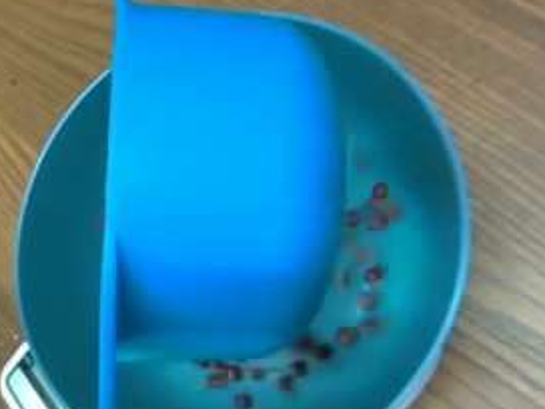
[request] Compute the depth of the surface at column 85, row 35 in camera coordinates. Use inches. Just the number.
[reply] 15.7
[request] Guess how far the surface at column 413, row 319 is from the lens. Use inches. Just the number.
[reply] 10.0
[request] Camera distance of the surface at column 409, row 47 in inches? Just the number.
[reply] 13.3
[request] I want to know how far the surface at column 341, row 297 is from the surface at column 85, row 35. Use inches. Just the number.
[reply] 9.3
[request] How far back from the lens is the surface at column 515, row 221 in inches? Just the number.
[reply] 12.0
[request] Looking at this photo, what's the depth of the surface at column 341, row 297 in inches? Just the number.
[reply] 11.1
[request] The surface at column 97, row 289 — depth in inches? Just the number.
[reply] 11.2
